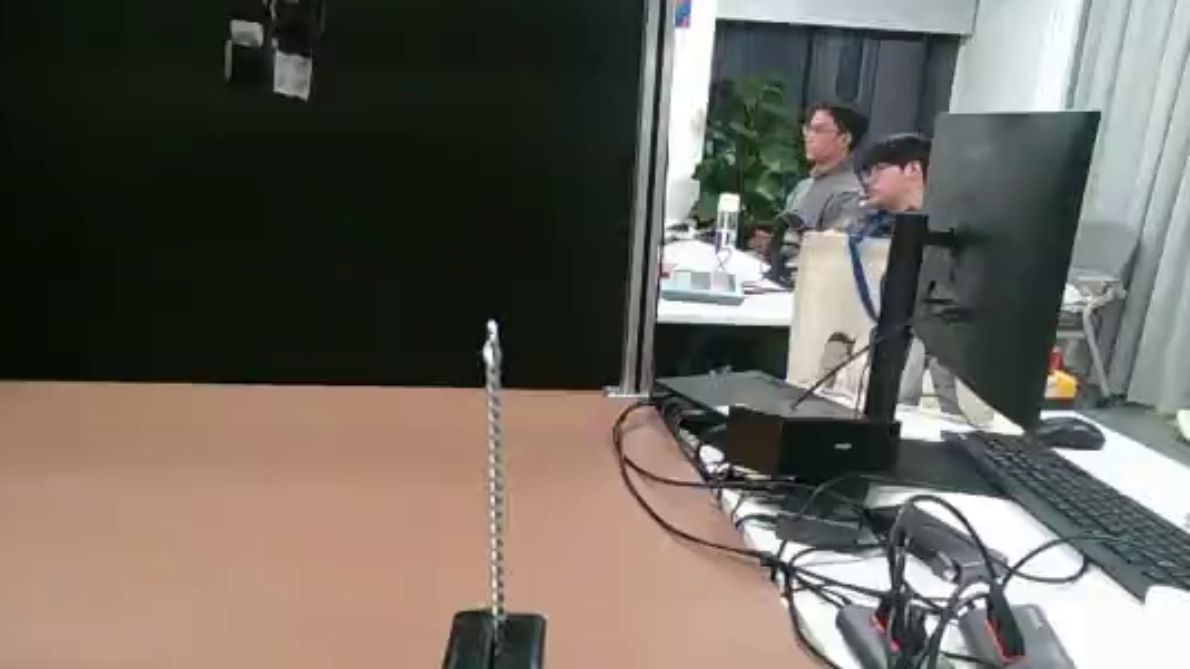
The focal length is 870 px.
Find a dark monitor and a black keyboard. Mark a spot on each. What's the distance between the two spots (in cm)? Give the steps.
Dark monitor: pixel (1006, 172), depth ≈ 96.4 cm
Black keyboard: pixel (1139, 551), depth ≈ 86.9 cm
Offset across the image ≈ 41.4 cm
Depth offset = 96.4 - 86.9 = 9.5 cm
Total distance = √(offset across the image² + depth offset²) = √(41.4² + 9.5²) = 42.5 cm
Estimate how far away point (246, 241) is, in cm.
125.8
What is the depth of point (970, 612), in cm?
71.6
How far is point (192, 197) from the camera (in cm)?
123.5
